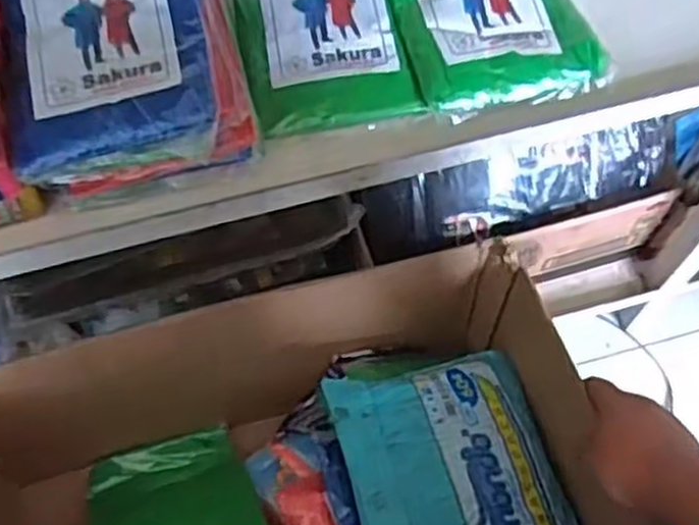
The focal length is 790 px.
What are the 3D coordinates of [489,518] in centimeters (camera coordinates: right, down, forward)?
(11.1, 20.3, 62.2)

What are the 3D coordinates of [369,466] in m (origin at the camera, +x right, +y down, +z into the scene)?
(0.016, 0.164, 0.628)

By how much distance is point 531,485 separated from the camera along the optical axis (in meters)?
0.646

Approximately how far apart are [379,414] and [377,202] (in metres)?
0.357

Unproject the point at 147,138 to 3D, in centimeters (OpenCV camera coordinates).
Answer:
(-13.4, -8.2, 52.1)

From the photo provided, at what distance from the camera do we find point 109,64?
543mm

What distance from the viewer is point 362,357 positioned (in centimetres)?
75.7

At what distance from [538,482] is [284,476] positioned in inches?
9.32

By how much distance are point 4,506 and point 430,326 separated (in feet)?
1.443

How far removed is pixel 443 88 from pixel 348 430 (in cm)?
28.3

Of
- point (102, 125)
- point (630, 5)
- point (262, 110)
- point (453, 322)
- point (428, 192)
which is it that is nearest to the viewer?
point (102, 125)

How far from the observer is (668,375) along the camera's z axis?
1.164 meters

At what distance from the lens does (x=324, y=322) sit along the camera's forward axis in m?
0.728

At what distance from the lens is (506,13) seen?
653 mm

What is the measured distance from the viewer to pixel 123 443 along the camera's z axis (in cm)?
78.7

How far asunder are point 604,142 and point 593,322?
0.363 metres

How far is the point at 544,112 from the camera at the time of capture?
24.90 inches

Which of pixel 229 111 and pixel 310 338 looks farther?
pixel 310 338

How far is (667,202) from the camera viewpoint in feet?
3.216

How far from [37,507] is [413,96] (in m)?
0.545

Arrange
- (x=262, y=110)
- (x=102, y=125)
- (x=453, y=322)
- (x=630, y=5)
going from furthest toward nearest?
(x=453, y=322) → (x=630, y=5) → (x=262, y=110) → (x=102, y=125)

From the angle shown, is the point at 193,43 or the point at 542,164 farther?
the point at 542,164

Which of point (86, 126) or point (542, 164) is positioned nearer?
point (86, 126)
